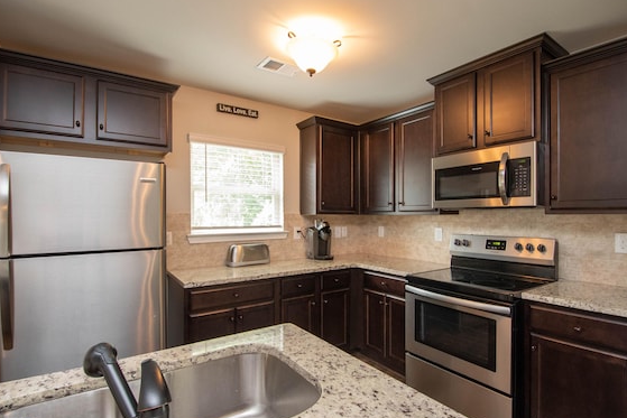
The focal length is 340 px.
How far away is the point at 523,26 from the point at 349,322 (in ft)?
8.64

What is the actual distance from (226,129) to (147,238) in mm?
1351

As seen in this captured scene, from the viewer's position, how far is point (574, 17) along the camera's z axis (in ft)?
6.13

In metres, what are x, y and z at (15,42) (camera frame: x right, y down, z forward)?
(-1.90, -1.07, 2.25)

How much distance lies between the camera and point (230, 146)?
3.20 meters

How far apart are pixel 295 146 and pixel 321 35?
157 cm

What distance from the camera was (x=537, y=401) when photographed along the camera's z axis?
1938 millimetres

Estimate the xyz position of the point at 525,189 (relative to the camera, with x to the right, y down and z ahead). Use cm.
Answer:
(134, -12, 214)

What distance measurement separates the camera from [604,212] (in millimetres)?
1912

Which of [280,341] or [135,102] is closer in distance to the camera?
[280,341]

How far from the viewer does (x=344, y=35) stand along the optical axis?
2.13 metres

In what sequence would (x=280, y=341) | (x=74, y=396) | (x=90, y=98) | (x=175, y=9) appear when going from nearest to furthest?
(x=74, y=396), (x=280, y=341), (x=175, y=9), (x=90, y=98)

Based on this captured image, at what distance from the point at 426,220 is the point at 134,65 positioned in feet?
9.20

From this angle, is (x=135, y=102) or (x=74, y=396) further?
(x=135, y=102)

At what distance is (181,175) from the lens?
297 cm

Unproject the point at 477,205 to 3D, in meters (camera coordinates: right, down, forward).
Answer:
(1.16, -0.02, 2.41)

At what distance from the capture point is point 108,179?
209cm

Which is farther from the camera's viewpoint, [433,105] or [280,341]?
[433,105]

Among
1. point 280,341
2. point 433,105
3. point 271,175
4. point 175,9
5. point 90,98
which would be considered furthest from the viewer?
point 271,175

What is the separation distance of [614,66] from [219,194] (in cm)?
292

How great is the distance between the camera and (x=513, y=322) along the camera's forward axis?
198cm

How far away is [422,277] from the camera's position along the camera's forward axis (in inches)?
98.7

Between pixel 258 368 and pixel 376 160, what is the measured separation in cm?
273
